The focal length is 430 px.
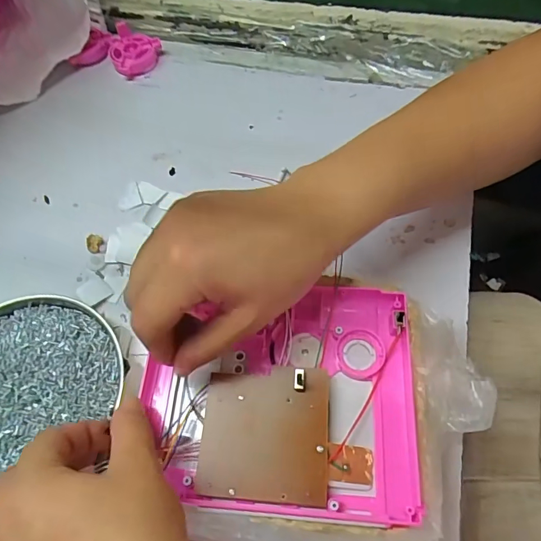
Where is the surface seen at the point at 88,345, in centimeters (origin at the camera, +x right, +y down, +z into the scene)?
(-12.7, 5.2, 29.7)

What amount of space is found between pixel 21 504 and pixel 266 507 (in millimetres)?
119

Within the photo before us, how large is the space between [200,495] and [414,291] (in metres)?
0.20

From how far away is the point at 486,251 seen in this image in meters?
0.97

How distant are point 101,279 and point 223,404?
0.16 metres

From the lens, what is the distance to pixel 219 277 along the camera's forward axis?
0.20 meters

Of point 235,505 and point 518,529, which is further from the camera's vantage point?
point 518,529

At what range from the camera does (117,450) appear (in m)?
0.20

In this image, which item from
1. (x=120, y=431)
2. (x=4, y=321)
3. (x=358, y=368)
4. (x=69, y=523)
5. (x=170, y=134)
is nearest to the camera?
(x=69, y=523)

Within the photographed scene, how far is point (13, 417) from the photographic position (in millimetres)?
289

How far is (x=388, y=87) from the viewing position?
0.43 m

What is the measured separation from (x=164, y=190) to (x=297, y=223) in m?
0.21

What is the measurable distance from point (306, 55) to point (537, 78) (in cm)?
25.8

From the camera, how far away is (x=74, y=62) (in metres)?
0.46

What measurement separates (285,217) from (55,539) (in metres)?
0.17

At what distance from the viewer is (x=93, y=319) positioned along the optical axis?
30.8cm

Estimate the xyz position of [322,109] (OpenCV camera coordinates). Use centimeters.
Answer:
(5.3, -16.4, 43.5)

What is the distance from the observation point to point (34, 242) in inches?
14.51

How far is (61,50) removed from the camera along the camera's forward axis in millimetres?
453

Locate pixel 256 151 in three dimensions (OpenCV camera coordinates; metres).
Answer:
(-0.014, -0.119, 0.426)

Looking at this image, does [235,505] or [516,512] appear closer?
[235,505]

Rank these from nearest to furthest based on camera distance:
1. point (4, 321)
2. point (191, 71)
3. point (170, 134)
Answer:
point (4, 321), point (170, 134), point (191, 71)

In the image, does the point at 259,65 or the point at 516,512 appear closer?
the point at 516,512
